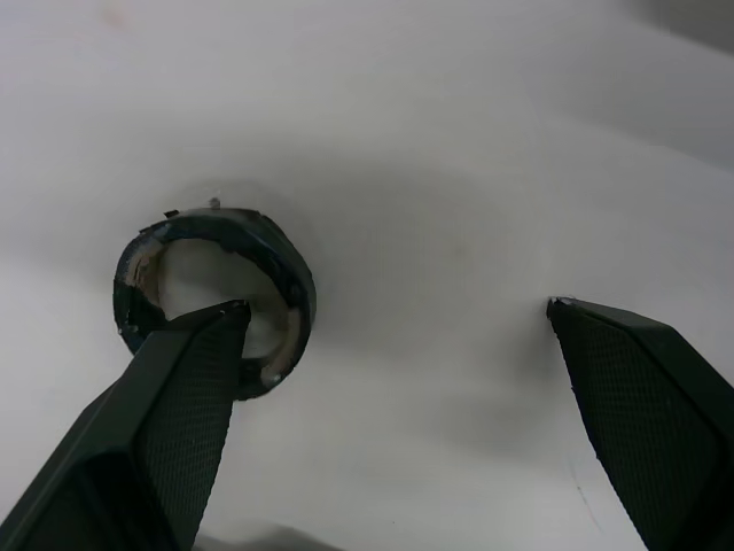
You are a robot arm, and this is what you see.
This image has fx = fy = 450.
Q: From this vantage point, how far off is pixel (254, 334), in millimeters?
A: It's 108 millimeters away.
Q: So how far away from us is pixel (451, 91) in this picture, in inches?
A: About 3.5 inches from the camera.
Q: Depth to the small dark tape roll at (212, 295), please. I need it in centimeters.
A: It's roughly 10.5 centimeters from the lens.
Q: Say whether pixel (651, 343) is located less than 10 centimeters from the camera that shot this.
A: yes
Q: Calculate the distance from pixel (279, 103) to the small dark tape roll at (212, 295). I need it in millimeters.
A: Approximately 45 millimeters.
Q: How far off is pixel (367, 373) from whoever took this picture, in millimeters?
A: 110 millimeters.
